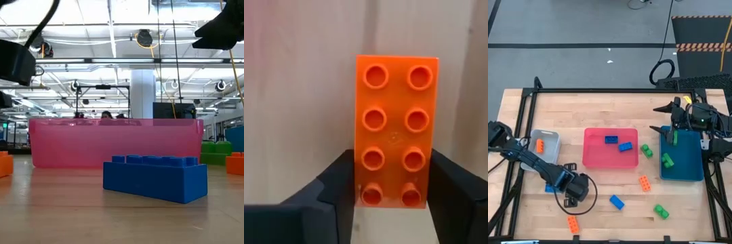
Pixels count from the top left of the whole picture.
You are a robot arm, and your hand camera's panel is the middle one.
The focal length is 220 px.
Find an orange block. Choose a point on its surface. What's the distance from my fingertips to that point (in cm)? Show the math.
Where the fingertips would meet: pixel (388, 162), depth ≈ 11.0 cm
Orange block: pixel (396, 128), depth ≈ 9.0 cm
Ahead = object depth − fingertip depth = 9.0 − 11.0 = -2.0 cm
Right of the fingertips ≈ 0.2 cm
Down from the fingertips ≈ -1.7 cm
Total distance = √(ahead² + right² + down²) = √((-2.0)² + 0.2² + (-1.7)²) = 2.6 cm
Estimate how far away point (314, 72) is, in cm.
11.0
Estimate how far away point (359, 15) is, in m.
0.10
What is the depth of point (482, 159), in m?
0.12
